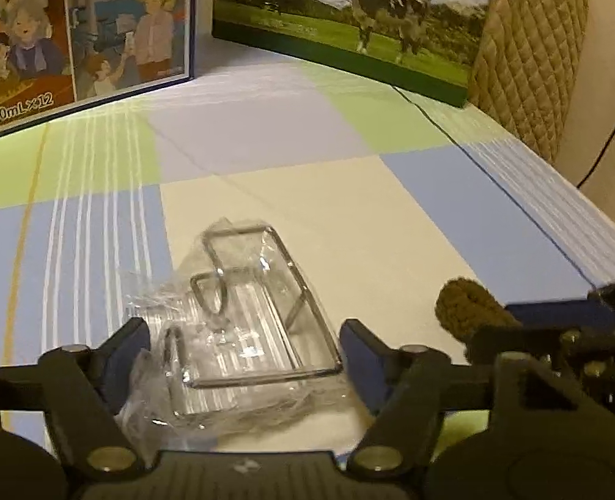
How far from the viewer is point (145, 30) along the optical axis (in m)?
0.298

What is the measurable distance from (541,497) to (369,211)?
21.3 centimetres

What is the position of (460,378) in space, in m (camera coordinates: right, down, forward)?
(0.034, 0.028, 0.094)

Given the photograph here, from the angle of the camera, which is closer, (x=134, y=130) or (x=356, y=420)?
(x=356, y=420)

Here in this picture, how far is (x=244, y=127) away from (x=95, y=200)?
122 millimetres

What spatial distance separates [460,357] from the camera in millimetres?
189

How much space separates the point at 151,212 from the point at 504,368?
19.3 centimetres

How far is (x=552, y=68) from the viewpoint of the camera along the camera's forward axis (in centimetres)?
65.9

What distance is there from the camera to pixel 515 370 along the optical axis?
88 millimetres

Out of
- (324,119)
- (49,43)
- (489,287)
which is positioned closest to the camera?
(489,287)

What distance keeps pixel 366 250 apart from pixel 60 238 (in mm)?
156

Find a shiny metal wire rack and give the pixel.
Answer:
[252, 313]

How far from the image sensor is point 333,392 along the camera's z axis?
0.531 feet

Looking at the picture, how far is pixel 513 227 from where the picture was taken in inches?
10.45

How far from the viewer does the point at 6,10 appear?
212 millimetres

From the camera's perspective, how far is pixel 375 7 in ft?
1.184

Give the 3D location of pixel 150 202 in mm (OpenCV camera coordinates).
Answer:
(-85, -25, 235)

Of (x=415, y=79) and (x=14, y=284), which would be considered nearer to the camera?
(x=14, y=284)
